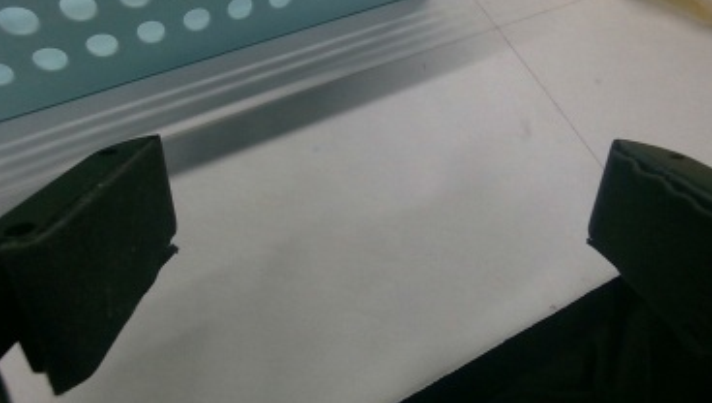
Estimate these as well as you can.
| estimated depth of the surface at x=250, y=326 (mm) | 123 |
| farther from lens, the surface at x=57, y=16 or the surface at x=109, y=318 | surface at x=57, y=16 |
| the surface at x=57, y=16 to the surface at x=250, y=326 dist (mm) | 102 |
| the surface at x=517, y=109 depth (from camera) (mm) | 165 |
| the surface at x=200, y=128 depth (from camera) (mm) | 145 |
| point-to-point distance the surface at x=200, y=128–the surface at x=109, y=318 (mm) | 89 |
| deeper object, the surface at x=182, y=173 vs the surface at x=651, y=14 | surface at x=651, y=14 |
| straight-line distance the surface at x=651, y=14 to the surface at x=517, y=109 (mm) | 99 |
